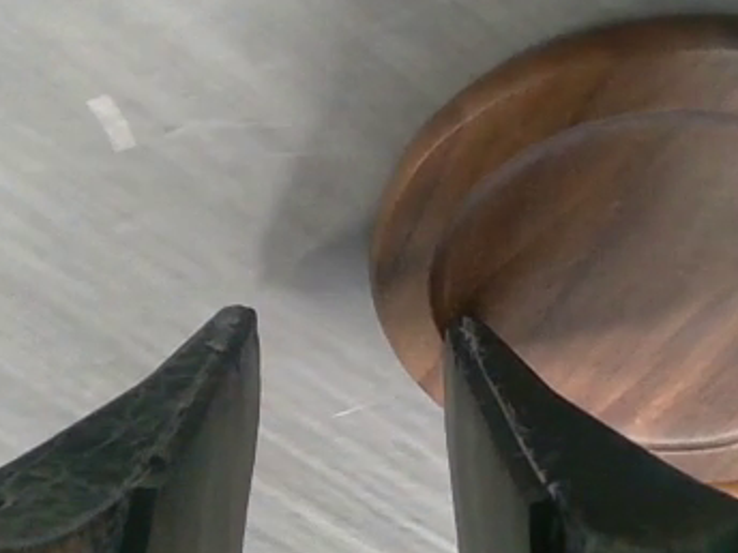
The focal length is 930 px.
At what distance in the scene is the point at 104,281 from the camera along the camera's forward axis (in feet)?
0.547

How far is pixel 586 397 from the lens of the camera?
15.6 cm

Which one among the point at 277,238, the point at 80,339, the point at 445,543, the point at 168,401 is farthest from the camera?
the point at 445,543

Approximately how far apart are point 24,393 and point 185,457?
0.389ft

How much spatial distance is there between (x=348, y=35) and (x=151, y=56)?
0.030m

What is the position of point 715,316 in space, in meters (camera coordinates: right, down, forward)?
(0.051, 0.006, 0.138)

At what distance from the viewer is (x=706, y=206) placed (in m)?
0.125

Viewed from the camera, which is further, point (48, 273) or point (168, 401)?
point (48, 273)

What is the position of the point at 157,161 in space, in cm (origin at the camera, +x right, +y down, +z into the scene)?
(-3.3, -1.8, 14.4)

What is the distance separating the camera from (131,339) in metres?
0.177

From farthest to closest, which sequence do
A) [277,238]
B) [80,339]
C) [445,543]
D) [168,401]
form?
[445,543], [80,339], [277,238], [168,401]

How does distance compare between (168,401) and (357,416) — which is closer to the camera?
(168,401)

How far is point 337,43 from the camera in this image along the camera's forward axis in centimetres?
12.4

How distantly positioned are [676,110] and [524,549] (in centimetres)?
6.7

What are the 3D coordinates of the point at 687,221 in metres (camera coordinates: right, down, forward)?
(0.044, -0.008, 0.127)

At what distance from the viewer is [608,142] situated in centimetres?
12.1

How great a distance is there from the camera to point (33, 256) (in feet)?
0.542

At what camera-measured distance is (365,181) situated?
0.460 ft

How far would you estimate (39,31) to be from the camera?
0.131 m

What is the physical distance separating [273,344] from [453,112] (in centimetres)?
6.3

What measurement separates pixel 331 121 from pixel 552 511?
0.253 feet

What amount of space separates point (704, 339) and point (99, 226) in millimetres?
99

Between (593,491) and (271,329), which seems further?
(271,329)
